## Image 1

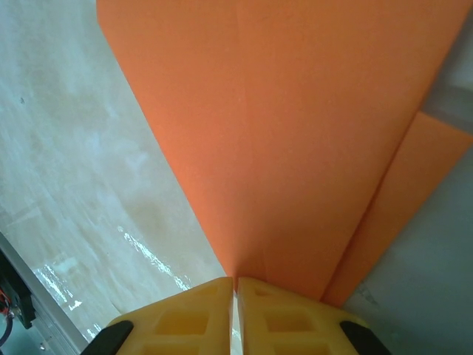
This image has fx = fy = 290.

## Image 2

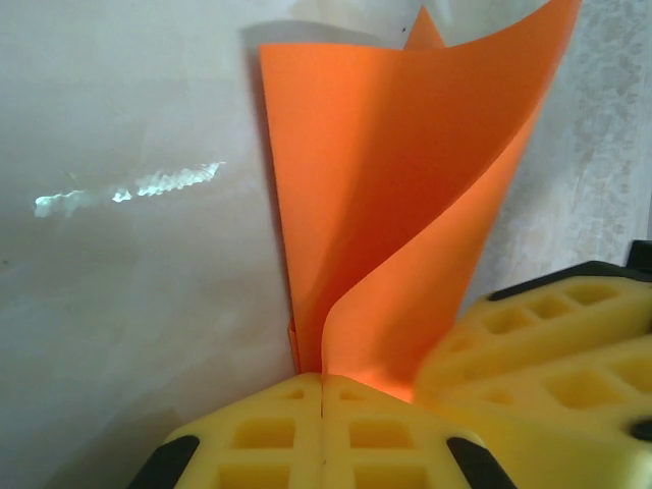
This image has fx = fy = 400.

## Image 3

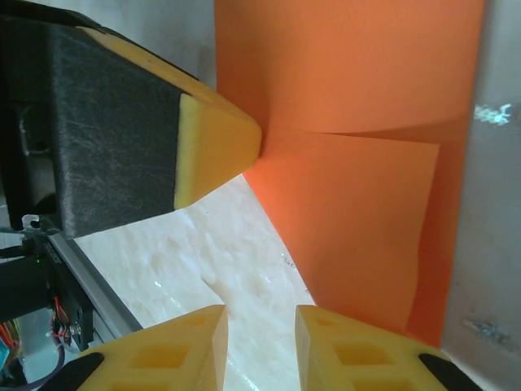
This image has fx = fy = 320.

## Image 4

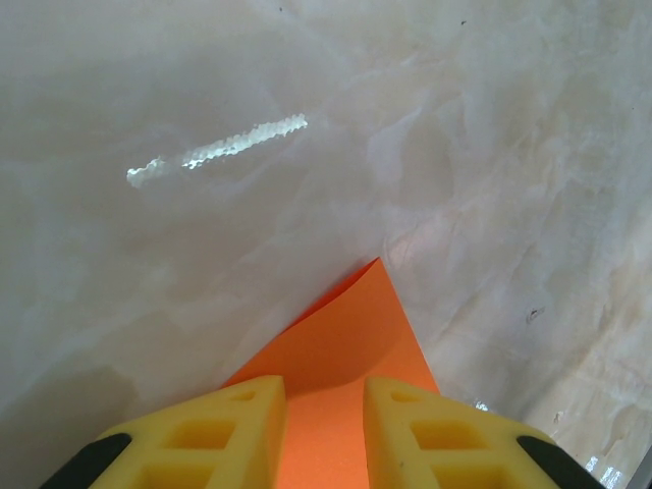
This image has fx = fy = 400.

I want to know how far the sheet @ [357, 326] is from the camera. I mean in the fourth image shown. Its depth is about 10.3 centimeters.
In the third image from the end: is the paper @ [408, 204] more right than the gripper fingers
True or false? true
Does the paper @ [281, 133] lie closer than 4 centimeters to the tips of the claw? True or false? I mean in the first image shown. false
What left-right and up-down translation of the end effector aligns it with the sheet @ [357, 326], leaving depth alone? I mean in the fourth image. The move is 0.9 centimeters to the right and 0.9 centimeters up.
